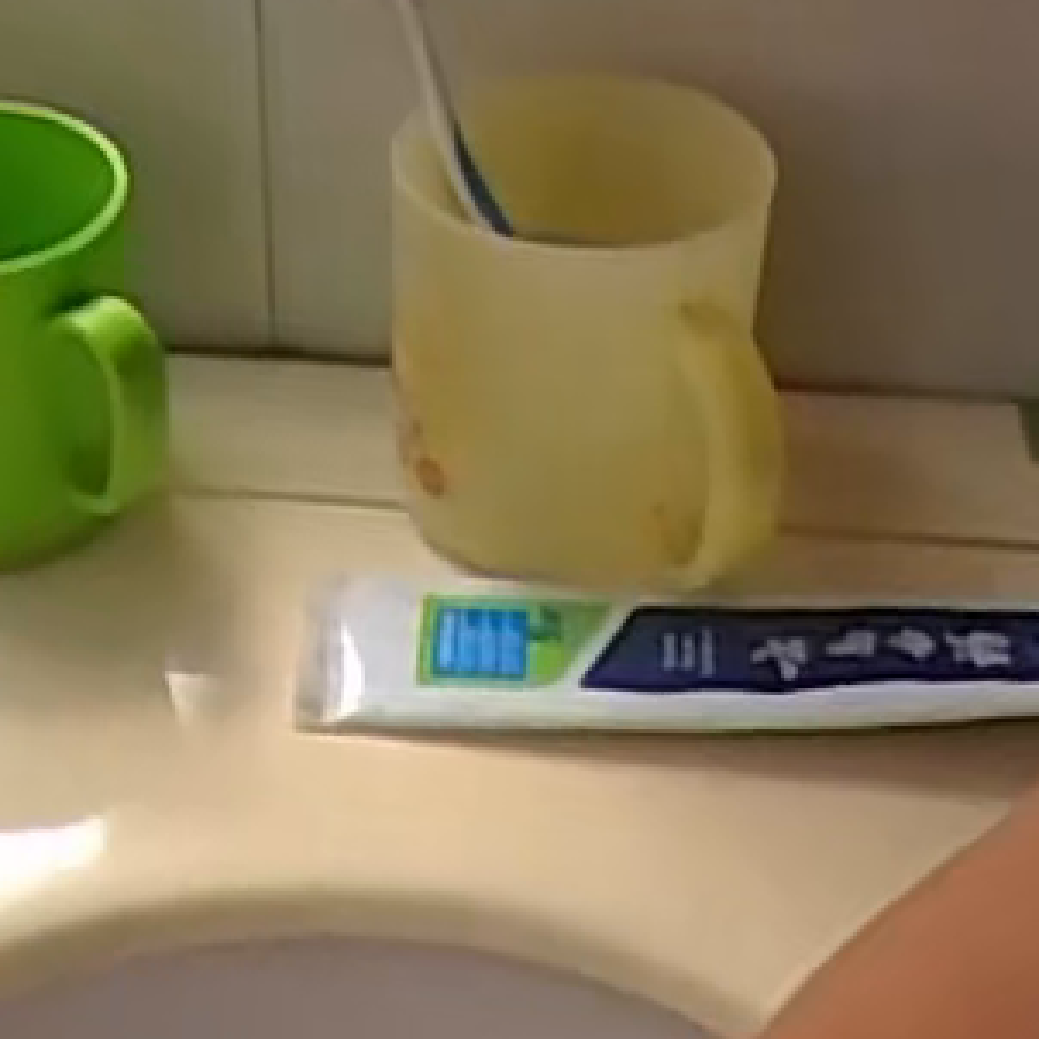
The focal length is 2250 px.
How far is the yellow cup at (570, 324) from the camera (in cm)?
54.7
